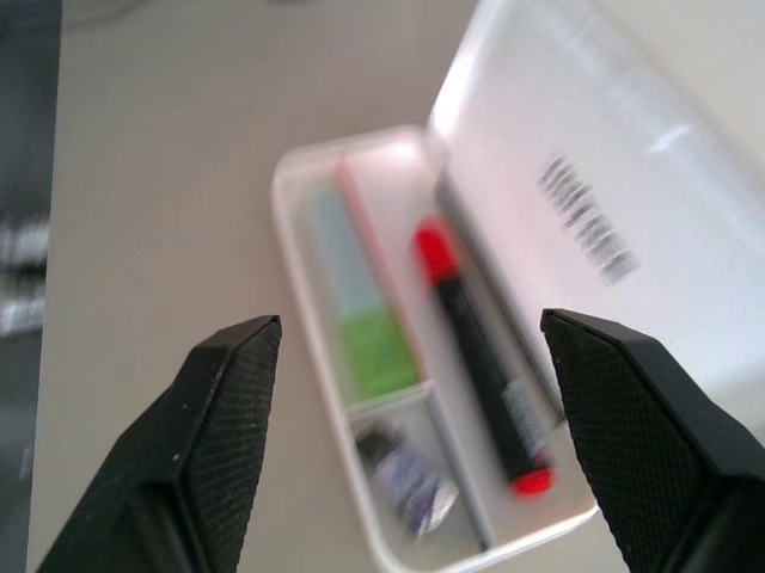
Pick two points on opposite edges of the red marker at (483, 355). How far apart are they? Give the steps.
Physical span ≈ 13.5 cm
Edge pixels: (428, 219), (539, 493)
Span in the image = sqrt((539 - 428)^2 + (493 - 219)^2) = 296 px
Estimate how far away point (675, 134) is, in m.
0.13
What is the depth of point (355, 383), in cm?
20.7
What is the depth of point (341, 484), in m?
0.18
